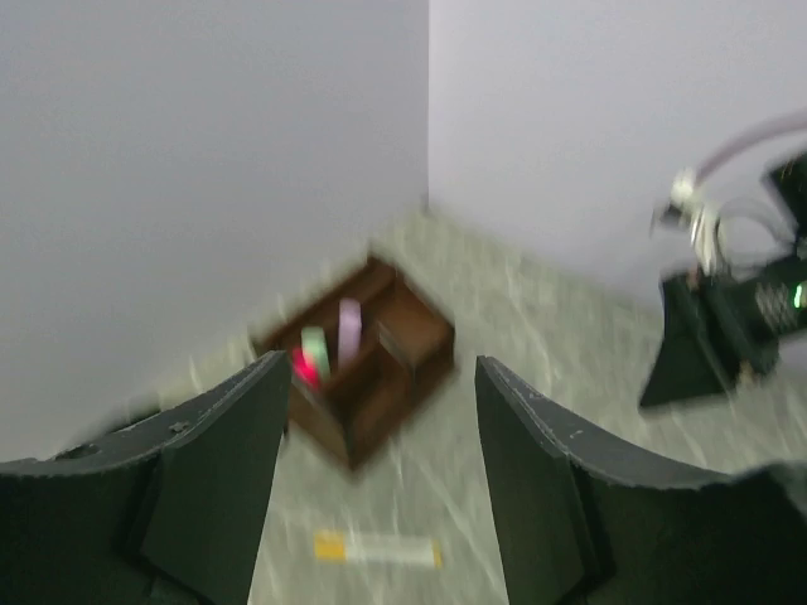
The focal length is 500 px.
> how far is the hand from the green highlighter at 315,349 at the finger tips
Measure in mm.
371
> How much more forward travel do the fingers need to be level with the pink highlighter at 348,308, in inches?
10.8
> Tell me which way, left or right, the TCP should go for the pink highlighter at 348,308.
left
